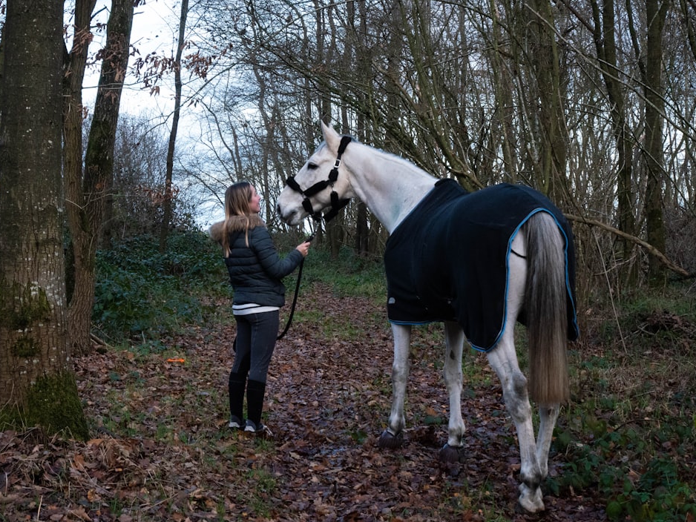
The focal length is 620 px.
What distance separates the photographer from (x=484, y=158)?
30.1ft

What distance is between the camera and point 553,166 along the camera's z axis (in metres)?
6.44

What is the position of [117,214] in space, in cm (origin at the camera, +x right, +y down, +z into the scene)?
(-735, -148, 1979)

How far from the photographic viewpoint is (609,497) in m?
4.01

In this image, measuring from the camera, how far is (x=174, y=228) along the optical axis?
22.0 m

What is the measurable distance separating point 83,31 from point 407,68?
17.1ft

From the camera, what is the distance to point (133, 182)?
2350 centimetres

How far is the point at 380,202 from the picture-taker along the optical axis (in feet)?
18.4

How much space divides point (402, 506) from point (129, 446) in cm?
194

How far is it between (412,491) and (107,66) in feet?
23.7

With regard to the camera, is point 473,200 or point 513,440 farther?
point 513,440

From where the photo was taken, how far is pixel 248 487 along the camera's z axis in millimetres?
4376

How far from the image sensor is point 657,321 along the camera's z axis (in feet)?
26.6

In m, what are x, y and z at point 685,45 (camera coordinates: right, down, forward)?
(5.68, -3.62, 10.31)

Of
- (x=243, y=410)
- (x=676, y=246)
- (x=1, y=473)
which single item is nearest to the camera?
(x=1, y=473)

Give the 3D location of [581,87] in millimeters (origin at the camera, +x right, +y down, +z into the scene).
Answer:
(3591, -2666, 9453)

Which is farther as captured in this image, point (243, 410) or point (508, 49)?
point (508, 49)

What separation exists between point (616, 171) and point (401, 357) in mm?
3768

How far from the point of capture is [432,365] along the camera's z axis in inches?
336

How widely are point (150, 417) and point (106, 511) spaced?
234 centimetres

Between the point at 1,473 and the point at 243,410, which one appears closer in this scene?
the point at 1,473

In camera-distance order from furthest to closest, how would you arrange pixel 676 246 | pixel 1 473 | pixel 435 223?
pixel 676 246 > pixel 435 223 > pixel 1 473

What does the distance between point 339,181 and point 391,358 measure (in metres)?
4.27
